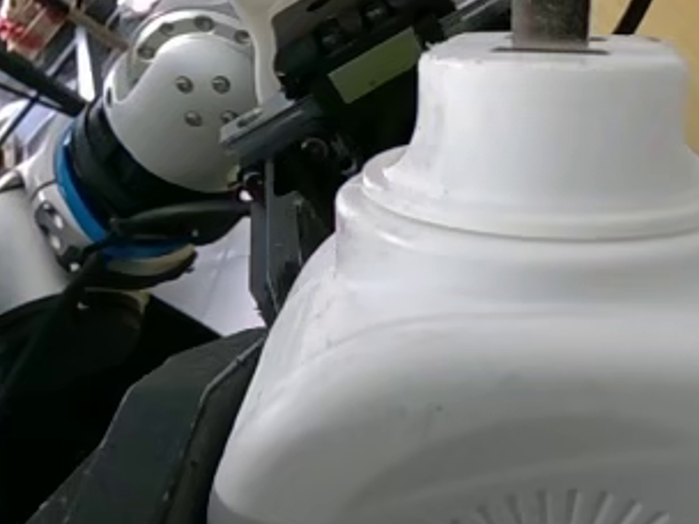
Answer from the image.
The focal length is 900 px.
Estimate the camera's range to pixel (336, 403). I need it in meters.
Answer:
about 0.065 m
What's the depth of pixel (332, 113) in this frame, in meters?
Answer:
about 0.194 m
Quick one: depth of pixel (465, 419), in meters?
Answer:
about 0.065 m
Based on this photo, what's the distance between pixel (332, 113) and pixel (493, 449), in meters?
Answer:
about 0.138 m
I want to know how far pixel (440, 430) is from pixel (173, 148). I need it in meters.
Answer:
about 0.272 m
Camera distance of pixel (173, 148), in meters?
Answer:
about 0.323 m
Camera-to-pixel (375, 60) range, in meters?
Answer:
about 0.188 m
